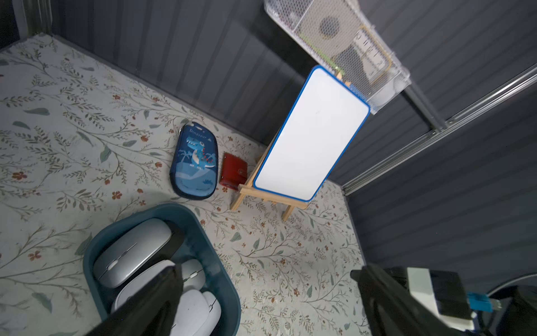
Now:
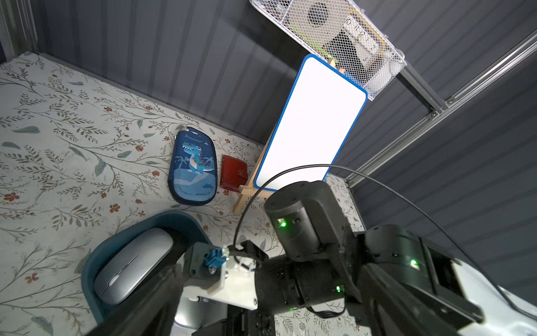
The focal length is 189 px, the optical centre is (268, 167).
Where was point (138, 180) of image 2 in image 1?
[141, 170]
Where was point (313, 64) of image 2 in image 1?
[321, 75]
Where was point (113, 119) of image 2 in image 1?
[121, 108]
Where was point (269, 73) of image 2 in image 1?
[276, 77]
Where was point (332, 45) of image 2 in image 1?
[340, 58]
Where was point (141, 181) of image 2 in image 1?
[144, 171]
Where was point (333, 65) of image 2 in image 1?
[340, 77]
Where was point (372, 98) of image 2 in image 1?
[374, 112]
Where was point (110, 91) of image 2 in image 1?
[119, 79]
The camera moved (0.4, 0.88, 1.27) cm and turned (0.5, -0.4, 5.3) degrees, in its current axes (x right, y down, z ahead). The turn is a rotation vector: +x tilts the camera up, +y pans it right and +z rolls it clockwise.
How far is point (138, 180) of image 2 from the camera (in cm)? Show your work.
Match in image 1: (141, 170)
Lens distortion: small
With the camera's turn undone = (141, 170) rotated by (-0.5, 0.4, -5.3) degrees = (144, 183)
Parallax in x = 144 - 138 = 6 px, too small to triangulate
Depth ≈ 40.5 cm
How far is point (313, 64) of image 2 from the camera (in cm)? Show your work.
Match in image 1: (321, 75)
Lens distortion: small, but non-square pixels can throw off triangulation
Depth ≈ 37.9 cm
